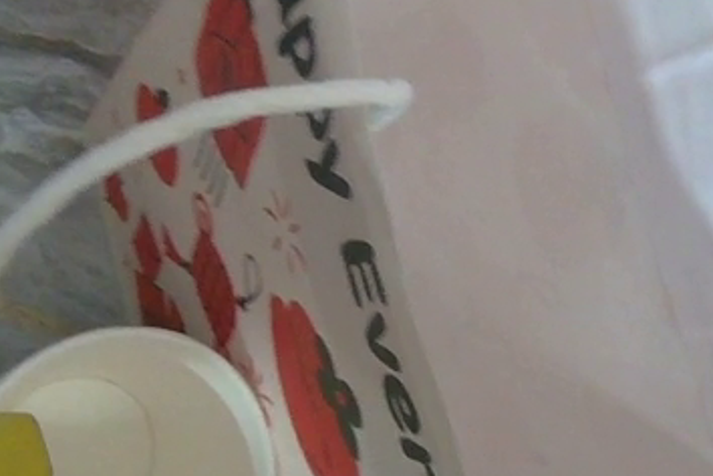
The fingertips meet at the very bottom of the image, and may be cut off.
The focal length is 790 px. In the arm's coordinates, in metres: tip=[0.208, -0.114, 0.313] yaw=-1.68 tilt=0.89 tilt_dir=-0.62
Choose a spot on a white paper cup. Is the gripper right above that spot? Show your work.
White paper cup: pixel (158, 440)
Going straight down, the gripper lands at: (100, 418)
Error right in the image ≈ 0.022 m
Error up in the image ≈ -0.009 m
Image right, in the arm's axes = (cos(yaw), sin(yaw)) = (cos(-1.68), sin(-1.68)) = (-0.109, -0.994)
Image up, in the arm's axes = (-sin(yaw), cos(yaw)) = (0.994, -0.109)
Move = error right × image right + error up × image up = 0.022 × (-0.109, -0.994) + (-0.009) × (0.994, -0.109) = (-0.011, -0.021) m
New position = tip + move = (0.208, -0.114) + (-0.011, -0.021) = (0.197, -0.135) m
Length of the move = √((-0.011)² + (-0.021)²) = 0.024 m
Lined up (within 0.02 m)? 0.024 ≥ 0.02, so no
